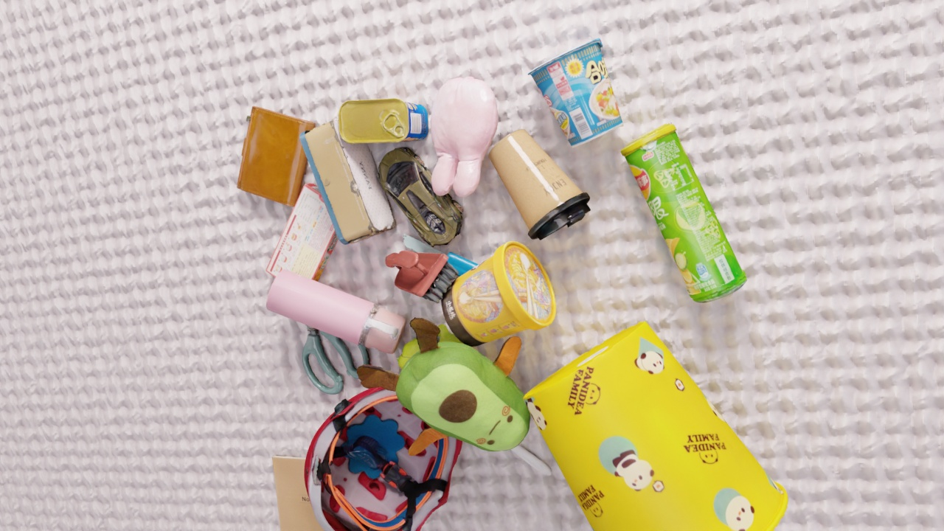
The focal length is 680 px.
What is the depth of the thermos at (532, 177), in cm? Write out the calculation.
Edge pixels: (516, 130), (564, 227)
Physical size parallel to the image plane ≈ 14.0 cm
Size in pixels = sqrt((564 - 516)^2 + (227 - 130)^2) = 108 px
Depth = focal length * physical size / size in pixels = 680 * 14.0 / 108 = 88.1 cm
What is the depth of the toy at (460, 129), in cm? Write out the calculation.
Edge pixels: (463, 77), (463, 197)
Physical size parallel to the image plane ≈ 16.0 cm
Size in pixels = 197 - 77 = 120 px
Depth = focal length * physical size / size in pixels = 680 * 16.0 / 120 = 90.7 cm
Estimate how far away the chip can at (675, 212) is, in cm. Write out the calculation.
Edge pixels: (646, 133), (724, 296)
Physical size parallel to the image plane ≈ 22.3 cm
Size in pixels = sqrt((724 - 646)^2 + (296 - 133)^2) = 181 px
Depth = focal length * physical size / size in pixels = 680 * 22.3 / 181 = 83.8 cm
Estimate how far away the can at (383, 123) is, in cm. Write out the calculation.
Edge pixels: (337, 123), (428, 118)
Physical size parallel to the image plane ≈ 12.5 cm
Size in pixels = sqrt((428 - 337)^2 + (123 - 118)^2) = 91 px
Depth = focal length * physical size / size in pixels = 680 * 12.5 / 91 = 93.4 cm
